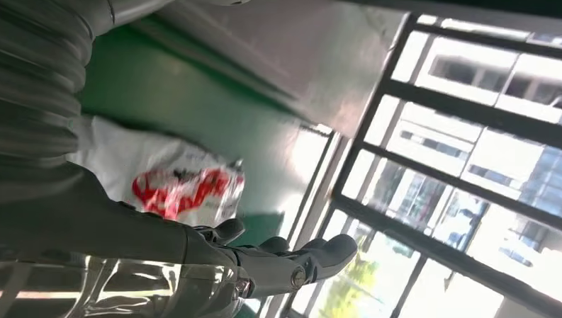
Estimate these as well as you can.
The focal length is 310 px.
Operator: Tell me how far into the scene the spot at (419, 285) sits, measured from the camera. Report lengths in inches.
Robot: about 50.2 in
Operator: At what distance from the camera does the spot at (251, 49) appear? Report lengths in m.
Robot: about 0.247 m
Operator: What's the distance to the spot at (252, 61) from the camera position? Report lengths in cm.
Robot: about 25.6 cm
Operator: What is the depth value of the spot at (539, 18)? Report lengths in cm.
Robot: about 21.1 cm
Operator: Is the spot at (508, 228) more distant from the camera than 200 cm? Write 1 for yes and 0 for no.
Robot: 0
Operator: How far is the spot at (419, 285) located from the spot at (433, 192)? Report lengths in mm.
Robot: about 402 mm
